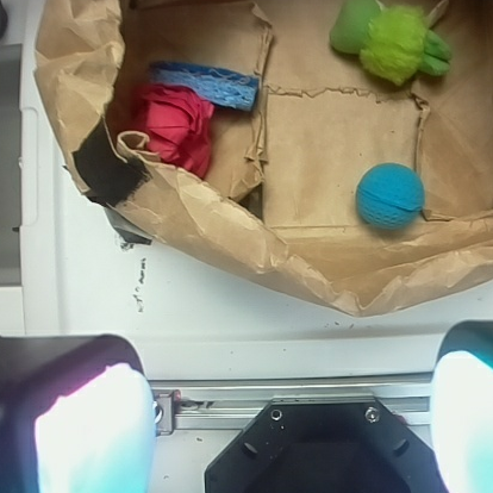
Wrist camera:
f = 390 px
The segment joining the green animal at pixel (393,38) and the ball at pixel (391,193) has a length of 0.090 m.
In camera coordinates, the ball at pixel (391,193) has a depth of 0.223 m.
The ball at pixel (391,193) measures 0.039 m across.
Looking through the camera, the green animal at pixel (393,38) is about 0.224 m away.
